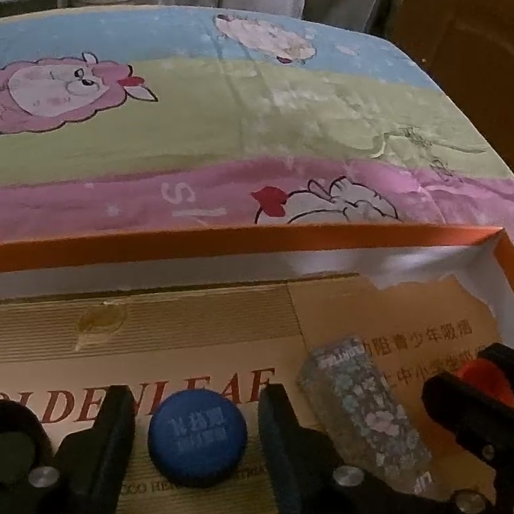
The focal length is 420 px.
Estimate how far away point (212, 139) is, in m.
0.220
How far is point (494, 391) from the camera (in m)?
0.129
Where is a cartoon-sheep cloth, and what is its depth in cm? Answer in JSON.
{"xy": [136, 134], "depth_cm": 21.6}
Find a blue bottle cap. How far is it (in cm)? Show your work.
Pixel: (198, 438)
Endpoints: (147, 438), (247, 438)
Size in the image = 247 - 147 = 100 px
Physical size ≈ 2.9 cm
Depth = focal length * physical size / size in the image = 420 * 2.9 / 100 = 12.2 cm
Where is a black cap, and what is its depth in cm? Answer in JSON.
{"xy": [1, 450], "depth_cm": 11.0}
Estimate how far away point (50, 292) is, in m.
0.146
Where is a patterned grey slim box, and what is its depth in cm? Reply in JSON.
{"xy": [368, 413], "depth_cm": 11.8}
